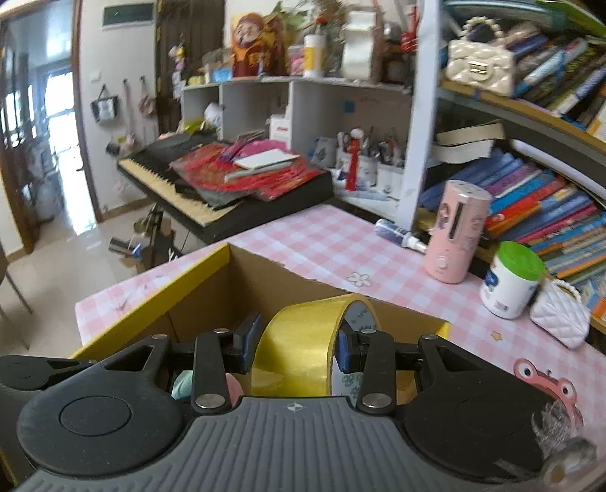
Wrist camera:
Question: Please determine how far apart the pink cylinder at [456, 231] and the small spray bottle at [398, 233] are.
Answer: about 14.9 cm

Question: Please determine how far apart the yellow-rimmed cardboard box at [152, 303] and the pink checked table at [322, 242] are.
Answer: about 37.3 cm

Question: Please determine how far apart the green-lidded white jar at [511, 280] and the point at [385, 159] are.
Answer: about 50.7 cm

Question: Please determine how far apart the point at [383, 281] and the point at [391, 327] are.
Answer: about 22.1 cm

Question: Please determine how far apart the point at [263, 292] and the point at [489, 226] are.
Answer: about 48.5 cm

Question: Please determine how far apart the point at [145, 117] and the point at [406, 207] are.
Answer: about 246.0 cm

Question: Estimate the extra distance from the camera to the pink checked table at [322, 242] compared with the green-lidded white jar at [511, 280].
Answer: about 21.0 cm

